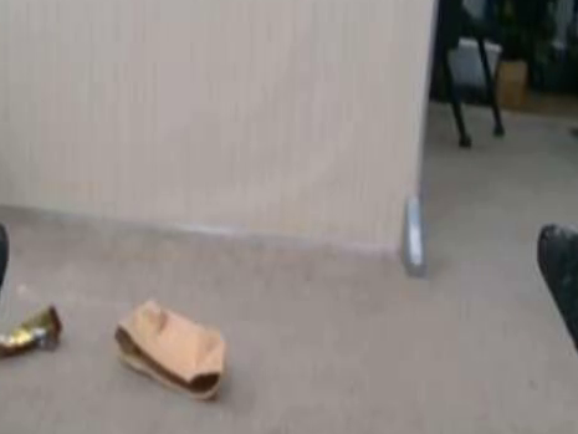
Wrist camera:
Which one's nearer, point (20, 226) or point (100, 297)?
point (100, 297)
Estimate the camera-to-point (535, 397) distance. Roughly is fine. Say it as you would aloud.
ninety-eight centimetres
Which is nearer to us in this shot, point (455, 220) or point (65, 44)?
point (65, 44)
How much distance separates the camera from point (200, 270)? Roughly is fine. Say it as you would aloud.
one hundred thirty centimetres
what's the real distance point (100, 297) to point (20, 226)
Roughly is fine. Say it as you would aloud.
forty-one centimetres
